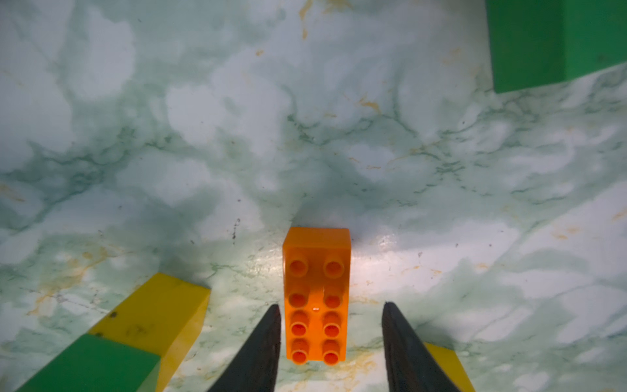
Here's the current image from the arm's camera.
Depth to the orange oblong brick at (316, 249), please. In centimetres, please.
~9.7 centimetres

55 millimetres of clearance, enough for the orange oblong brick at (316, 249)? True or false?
True

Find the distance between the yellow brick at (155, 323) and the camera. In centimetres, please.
~10.2 centimetres

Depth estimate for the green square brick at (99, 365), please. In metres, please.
~0.083 metres

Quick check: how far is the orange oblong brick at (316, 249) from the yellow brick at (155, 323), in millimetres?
~83 millimetres

